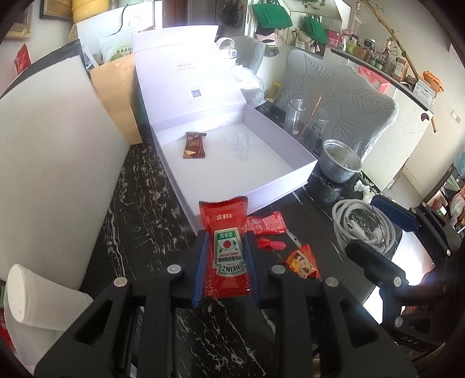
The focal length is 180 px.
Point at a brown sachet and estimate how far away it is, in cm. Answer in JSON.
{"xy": [194, 145], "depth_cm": 34.1}
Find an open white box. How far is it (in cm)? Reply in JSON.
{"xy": [279, 186], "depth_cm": 25.8}
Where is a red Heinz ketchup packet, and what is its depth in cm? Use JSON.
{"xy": [225, 250], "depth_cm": 11.6}
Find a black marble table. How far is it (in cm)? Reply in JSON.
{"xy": [139, 221], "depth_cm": 24.8}
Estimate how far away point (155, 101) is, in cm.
31.3
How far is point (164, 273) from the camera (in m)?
0.07
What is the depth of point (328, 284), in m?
0.06
